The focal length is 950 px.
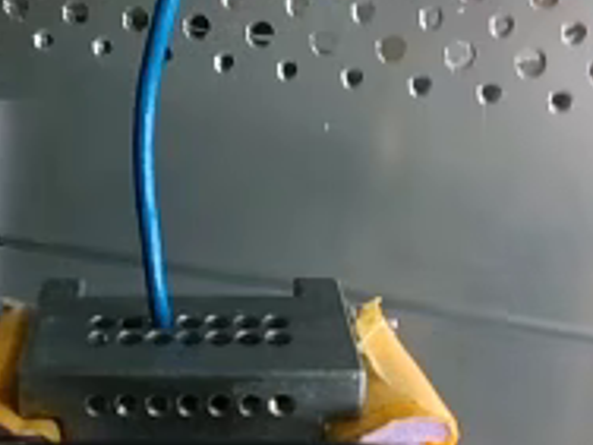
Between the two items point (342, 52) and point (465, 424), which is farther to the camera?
point (465, 424)

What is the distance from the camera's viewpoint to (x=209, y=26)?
296 millimetres

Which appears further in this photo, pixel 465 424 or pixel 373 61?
pixel 465 424

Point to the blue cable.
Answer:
[149, 89]

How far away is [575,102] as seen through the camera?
0.292 m

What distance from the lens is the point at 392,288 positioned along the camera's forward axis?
0.307m

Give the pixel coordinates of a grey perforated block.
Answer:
[193,358]

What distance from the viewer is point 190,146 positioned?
0.993 feet

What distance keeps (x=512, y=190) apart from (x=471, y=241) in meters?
0.019

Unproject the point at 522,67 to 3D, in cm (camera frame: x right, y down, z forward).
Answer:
(6.6, -4.6, 29.4)

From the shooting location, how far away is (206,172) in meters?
0.304

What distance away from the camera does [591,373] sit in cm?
30.8

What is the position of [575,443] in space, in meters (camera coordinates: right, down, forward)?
(0.086, 0.069, 0.313)

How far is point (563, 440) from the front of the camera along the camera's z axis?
31.3 centimetres

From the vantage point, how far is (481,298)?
0.306 metres

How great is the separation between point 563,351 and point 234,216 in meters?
0.109

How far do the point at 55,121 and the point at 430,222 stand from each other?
12.4cm

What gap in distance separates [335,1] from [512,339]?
118 mm
